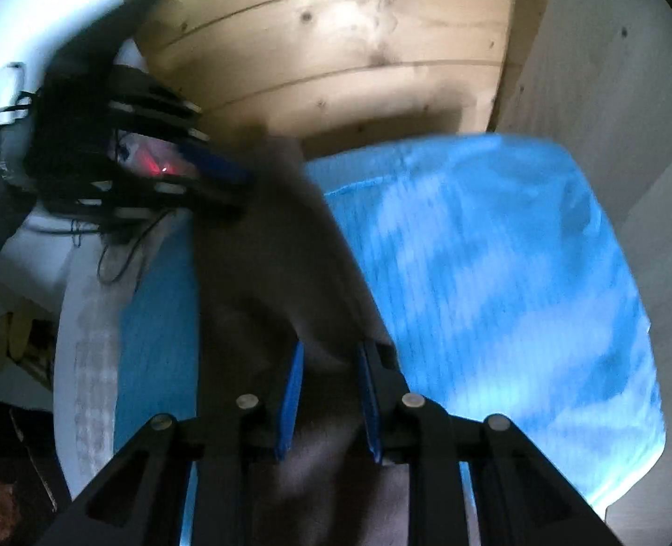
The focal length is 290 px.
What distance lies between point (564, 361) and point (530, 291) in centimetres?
4.3

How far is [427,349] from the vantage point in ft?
0.422

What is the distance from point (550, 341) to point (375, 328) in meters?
0.094

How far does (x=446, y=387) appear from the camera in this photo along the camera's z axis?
12.1 cm

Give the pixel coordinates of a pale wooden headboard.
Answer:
(338,54)

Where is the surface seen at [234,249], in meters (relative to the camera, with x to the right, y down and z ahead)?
(-0.053, -0.012, 0.144)

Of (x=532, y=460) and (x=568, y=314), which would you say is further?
(x=568, y=314)

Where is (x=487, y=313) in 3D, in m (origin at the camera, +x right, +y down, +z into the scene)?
(0.077, 0.021, 0.130)

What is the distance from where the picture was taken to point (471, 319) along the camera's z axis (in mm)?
130

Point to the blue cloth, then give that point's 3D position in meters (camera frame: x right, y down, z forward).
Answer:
(493, 264), at (0.086, -0.004, 0.140)

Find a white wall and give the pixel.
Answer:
(633, 124)

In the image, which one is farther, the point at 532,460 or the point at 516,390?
the point at 516,390

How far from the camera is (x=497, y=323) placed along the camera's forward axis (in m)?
0.127

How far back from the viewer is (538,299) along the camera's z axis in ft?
0.415

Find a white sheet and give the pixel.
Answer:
(90, 334)

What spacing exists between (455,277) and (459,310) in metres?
0.018

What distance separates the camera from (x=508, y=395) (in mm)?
111

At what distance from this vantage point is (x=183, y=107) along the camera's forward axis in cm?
13.8

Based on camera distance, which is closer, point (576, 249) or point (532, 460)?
point (532, 460)

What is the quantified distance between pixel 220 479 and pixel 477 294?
5.33 inches

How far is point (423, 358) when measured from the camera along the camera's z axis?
0.418 ft

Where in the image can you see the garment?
(282, 259)
